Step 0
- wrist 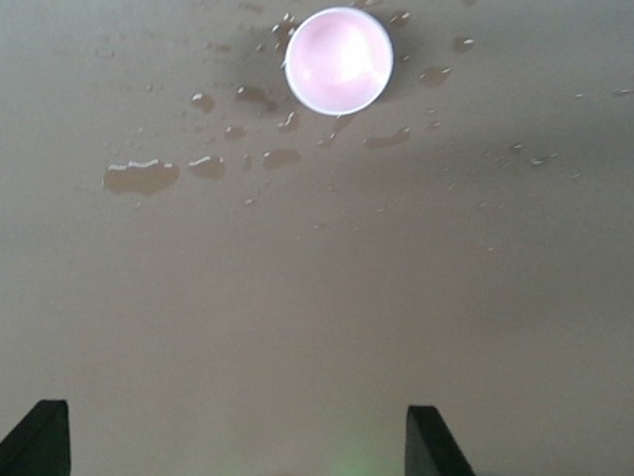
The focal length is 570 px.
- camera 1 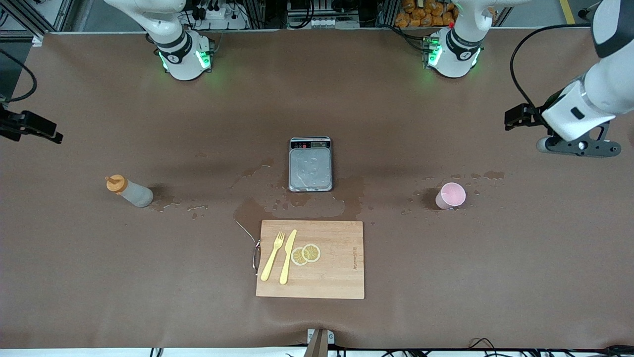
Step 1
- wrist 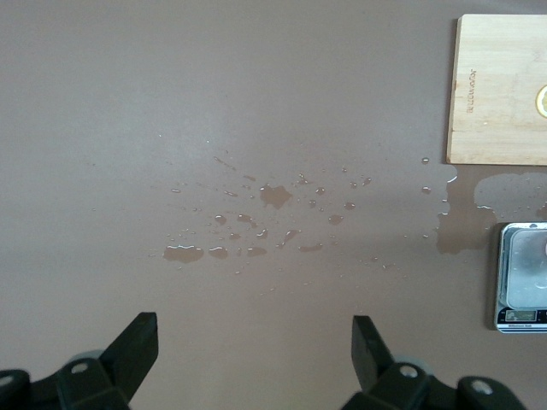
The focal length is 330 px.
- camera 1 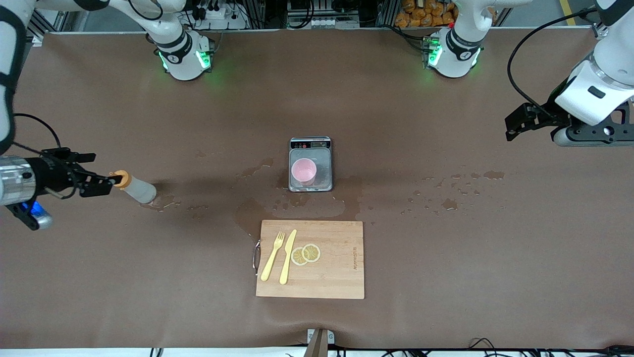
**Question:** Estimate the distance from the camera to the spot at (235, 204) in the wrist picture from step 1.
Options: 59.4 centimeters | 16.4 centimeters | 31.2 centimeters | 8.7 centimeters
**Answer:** 59.4 centimeters

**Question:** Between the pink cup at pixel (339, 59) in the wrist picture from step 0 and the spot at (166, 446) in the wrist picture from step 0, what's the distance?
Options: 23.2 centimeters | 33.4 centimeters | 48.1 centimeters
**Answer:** 48.1 centimeters

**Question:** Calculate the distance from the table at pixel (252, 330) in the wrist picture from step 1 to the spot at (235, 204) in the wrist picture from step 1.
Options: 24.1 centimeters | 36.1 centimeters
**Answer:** 24.1 centimeters

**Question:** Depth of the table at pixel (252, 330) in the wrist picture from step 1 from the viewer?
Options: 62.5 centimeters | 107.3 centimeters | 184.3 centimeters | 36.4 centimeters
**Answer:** 62.5 centimeters

